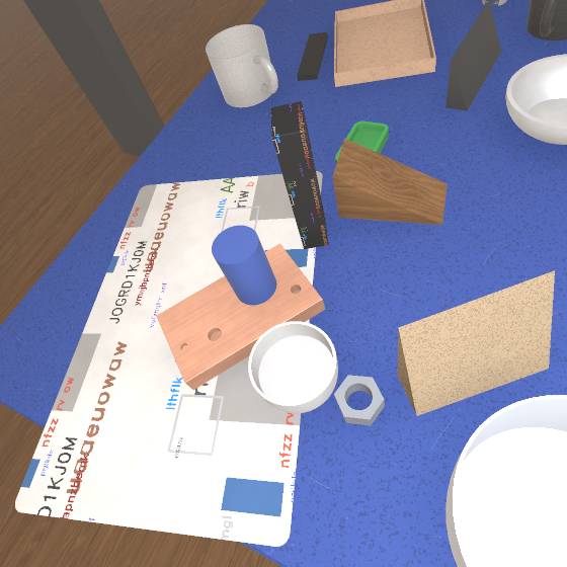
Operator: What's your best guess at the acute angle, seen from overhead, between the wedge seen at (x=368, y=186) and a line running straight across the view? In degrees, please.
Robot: About 16°
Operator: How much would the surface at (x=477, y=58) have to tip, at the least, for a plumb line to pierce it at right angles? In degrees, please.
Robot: About 67°
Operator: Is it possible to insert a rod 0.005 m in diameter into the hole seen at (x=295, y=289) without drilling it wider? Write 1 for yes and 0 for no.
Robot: 1
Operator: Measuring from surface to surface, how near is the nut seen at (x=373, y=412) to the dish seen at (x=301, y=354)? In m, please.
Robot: About 0.005 m
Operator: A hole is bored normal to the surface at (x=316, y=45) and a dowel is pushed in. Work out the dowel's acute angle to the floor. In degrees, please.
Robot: About 90°
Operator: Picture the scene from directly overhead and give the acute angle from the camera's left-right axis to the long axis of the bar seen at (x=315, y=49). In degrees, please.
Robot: About 78°
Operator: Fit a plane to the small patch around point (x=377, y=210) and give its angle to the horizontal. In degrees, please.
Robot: About 90°
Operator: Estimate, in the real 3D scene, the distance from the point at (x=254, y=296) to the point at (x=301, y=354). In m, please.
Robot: About 0.064 m
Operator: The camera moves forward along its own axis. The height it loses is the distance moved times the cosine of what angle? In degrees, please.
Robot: About 35°
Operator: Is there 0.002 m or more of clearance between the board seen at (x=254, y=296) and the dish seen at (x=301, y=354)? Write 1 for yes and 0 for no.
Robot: 1
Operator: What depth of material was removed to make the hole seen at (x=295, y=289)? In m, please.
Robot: About 0.009 m
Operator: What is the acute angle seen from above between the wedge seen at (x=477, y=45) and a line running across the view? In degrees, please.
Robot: About 58°
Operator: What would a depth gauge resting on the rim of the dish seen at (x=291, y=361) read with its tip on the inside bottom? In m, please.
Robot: About 0.020 m
